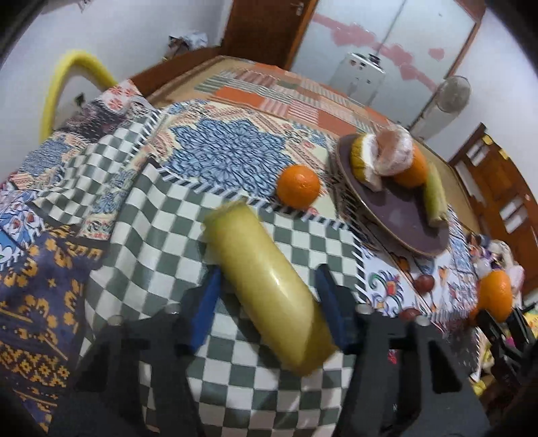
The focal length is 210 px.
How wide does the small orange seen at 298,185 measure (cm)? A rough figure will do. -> My estimate is 3 cm.
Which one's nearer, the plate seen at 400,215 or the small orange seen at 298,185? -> the small orange
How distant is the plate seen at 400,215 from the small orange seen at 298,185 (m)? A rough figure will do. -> Best guess: 0.14 m.
